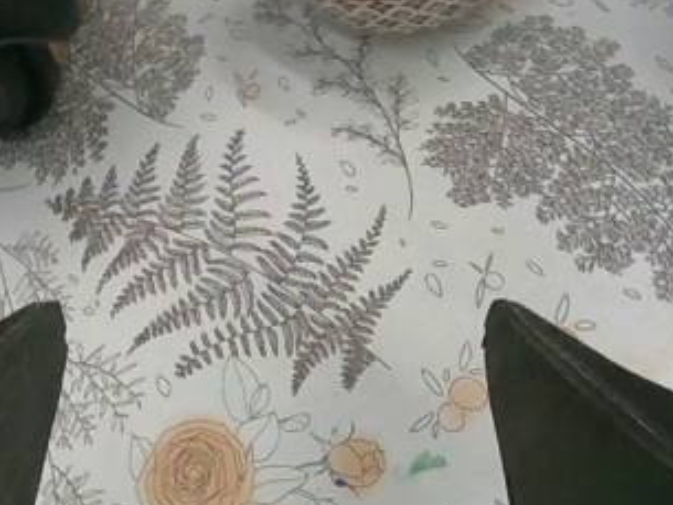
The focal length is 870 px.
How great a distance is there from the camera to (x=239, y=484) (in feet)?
0.985

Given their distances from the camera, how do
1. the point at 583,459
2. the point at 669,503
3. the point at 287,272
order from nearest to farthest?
1. the point at 669,503
2. the point at 583,459
3. the point at 287,272

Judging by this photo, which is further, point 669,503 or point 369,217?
point 369,217

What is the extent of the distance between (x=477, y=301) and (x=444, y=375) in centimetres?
2.9

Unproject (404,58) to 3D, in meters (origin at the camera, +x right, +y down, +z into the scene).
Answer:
(0.028, -0.080, 0.357)

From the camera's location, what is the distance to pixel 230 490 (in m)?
0.300

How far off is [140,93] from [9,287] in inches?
3.98

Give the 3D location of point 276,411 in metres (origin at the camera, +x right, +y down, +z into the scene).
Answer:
(-0.021, 0.056, 0.308)

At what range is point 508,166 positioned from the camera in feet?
1.078

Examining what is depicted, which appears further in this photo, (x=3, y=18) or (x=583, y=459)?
(x=3, y=18)

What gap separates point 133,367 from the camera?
1.067ft

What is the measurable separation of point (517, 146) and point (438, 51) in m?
0.055

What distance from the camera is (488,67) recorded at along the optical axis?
0.347m

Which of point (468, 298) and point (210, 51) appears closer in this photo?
point (468, 298)

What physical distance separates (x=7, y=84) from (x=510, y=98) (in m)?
0.199

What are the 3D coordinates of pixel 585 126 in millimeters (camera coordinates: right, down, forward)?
(93, -47, 329)

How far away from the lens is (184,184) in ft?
1.161

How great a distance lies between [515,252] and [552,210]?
0.021 metres

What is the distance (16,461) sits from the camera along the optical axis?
0.121m

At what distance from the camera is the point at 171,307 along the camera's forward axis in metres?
0.332

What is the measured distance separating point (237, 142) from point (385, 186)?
0.218 ft

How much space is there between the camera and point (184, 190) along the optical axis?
35.2cm

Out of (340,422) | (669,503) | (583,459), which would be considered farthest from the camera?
(340,422)
